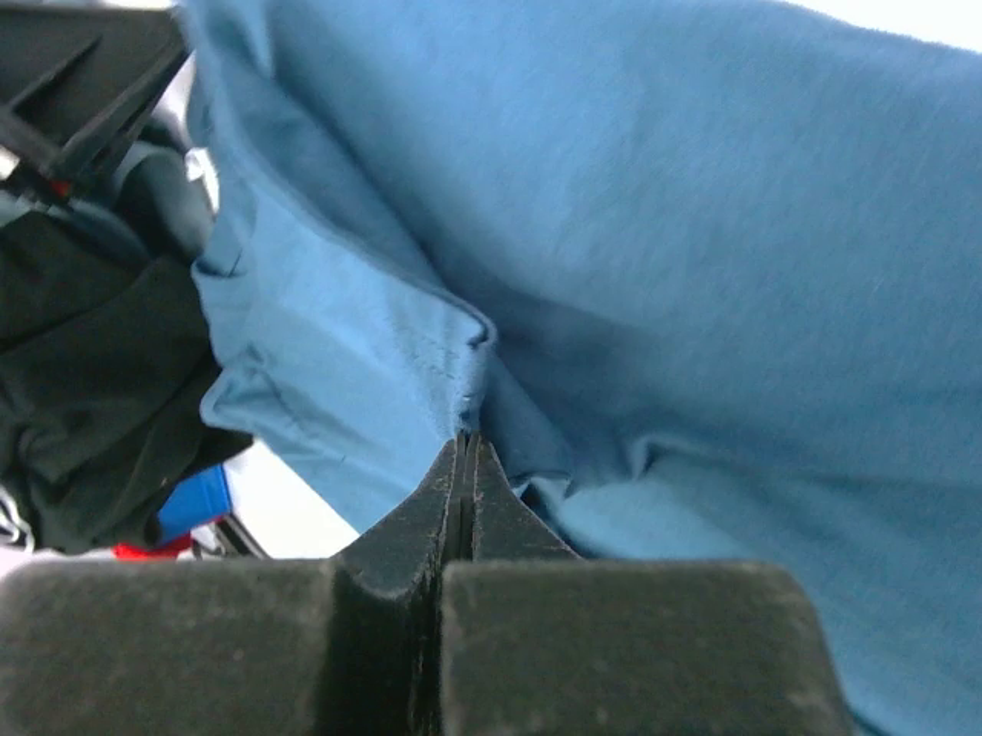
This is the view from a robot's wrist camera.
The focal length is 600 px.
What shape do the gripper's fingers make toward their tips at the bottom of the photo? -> Tapered to a point
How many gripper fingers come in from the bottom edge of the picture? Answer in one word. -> Two
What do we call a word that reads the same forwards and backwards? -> A word that reads the same in both directions is called a palindrome.
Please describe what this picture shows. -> A dark two-fingered gripper is at a fold in a large piece of blue fabric, with dark cloth and part of some black equipment at the left.
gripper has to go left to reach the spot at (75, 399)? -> yes
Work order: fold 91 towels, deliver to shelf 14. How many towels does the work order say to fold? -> The work order says to fold 91 towels.
